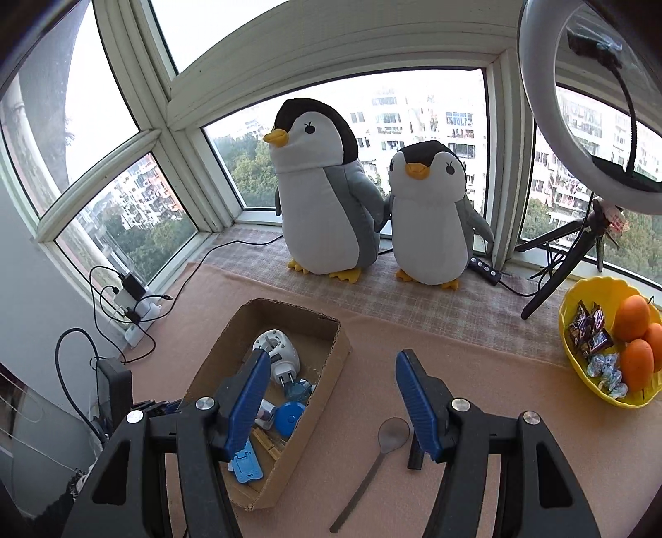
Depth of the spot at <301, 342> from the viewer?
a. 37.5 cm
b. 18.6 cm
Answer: a. 37.5 cm
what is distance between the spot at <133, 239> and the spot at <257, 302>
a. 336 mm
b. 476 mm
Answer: b. 476 mm
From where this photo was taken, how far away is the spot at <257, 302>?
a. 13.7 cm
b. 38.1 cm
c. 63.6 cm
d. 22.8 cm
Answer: b. 38.1 cm
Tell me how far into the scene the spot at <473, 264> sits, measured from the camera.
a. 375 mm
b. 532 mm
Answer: a. 375 mm
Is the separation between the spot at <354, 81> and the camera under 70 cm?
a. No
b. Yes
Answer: b. Yes
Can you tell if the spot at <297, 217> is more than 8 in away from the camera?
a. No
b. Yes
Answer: b. Yes
